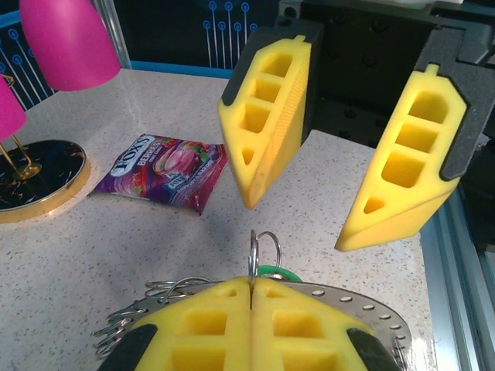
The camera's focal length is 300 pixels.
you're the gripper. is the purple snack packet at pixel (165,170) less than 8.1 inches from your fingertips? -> no
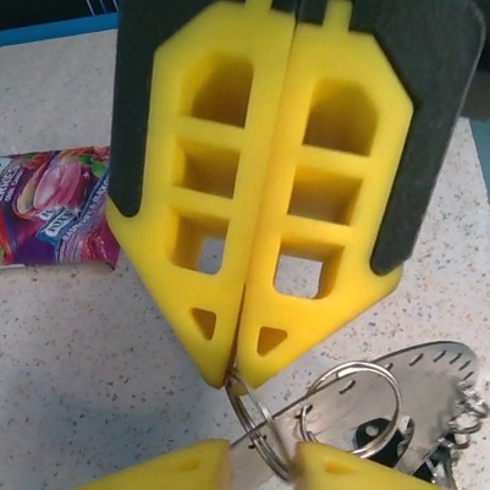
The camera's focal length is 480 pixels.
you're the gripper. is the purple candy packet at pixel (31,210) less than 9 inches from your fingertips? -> no
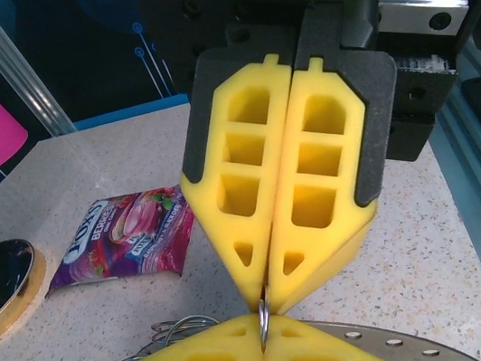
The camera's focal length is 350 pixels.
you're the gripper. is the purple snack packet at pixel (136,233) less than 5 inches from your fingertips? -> no
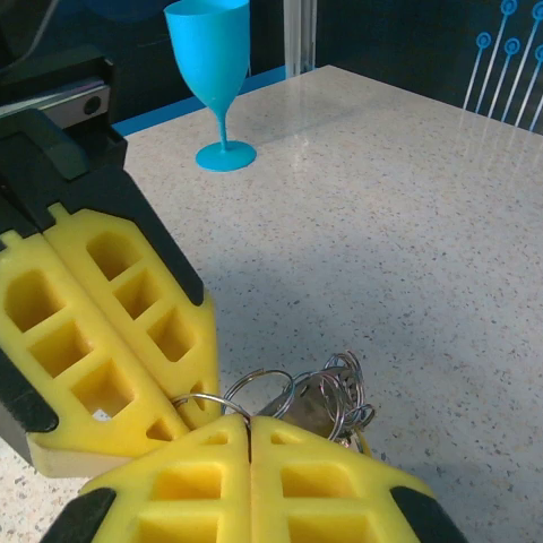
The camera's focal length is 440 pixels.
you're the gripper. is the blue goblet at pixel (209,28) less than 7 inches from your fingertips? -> no
